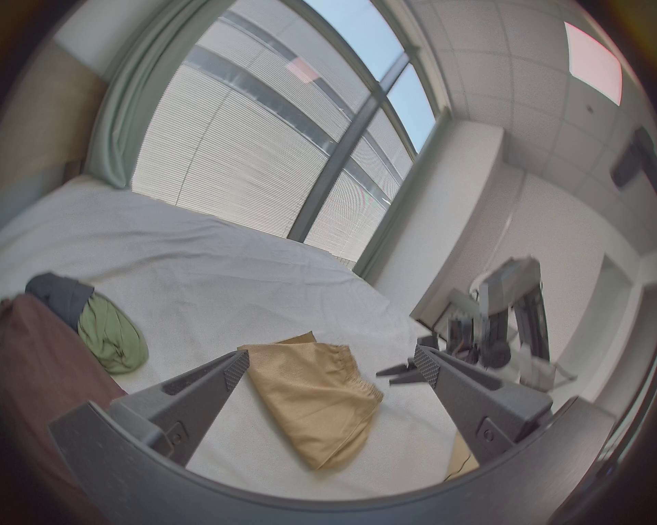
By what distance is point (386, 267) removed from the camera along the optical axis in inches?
82.70

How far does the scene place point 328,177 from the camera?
55.72 inches

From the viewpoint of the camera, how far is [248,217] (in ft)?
4.122

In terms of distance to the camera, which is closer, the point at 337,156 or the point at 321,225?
the point at 337,156

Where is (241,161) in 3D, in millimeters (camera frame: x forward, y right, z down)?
(1006, -576, -670)

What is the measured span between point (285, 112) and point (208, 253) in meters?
1.130

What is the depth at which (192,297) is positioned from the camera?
35.5 centimetres

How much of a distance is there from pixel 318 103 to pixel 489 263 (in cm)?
271.6

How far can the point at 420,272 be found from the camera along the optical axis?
1868mm

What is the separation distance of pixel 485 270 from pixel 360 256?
1772 millimetres

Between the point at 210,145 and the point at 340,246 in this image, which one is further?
the point at 340,246

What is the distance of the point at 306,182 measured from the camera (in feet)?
4.685

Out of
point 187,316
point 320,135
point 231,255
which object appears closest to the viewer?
point 187,316

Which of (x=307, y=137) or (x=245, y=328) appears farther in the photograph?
(x=307, y=137)

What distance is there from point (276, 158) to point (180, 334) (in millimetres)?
1275

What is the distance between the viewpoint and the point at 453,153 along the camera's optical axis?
5.583 ft

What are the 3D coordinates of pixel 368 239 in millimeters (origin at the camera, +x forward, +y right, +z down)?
(2202, 502, -288)

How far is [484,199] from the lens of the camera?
5.795 ft

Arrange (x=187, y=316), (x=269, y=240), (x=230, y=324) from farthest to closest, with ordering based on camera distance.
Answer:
(x=269, y=240) > (x=230, y=324) > (x=187, y=316)

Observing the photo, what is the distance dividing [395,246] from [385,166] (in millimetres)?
942

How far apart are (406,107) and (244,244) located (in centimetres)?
225.1

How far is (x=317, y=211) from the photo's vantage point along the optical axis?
1493 mm

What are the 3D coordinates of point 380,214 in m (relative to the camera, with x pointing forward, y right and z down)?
(2.123, 0.654, -0.600)
